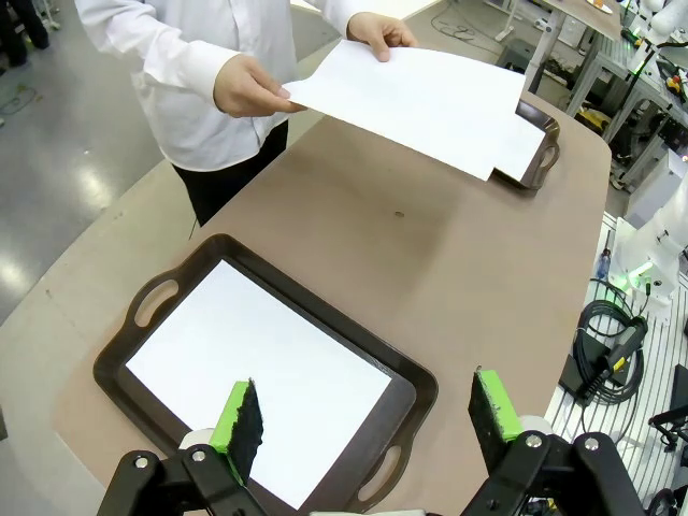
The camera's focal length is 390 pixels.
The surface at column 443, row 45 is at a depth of 268 cm.
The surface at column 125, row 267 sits 147 cm from the camera.
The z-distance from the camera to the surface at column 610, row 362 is 64 cm.
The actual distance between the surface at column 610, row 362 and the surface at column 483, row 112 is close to 58 cm.
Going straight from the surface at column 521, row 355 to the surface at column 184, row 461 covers 55 cm.
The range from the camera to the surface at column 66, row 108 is 196 cm.
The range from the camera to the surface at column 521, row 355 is 54 cm.
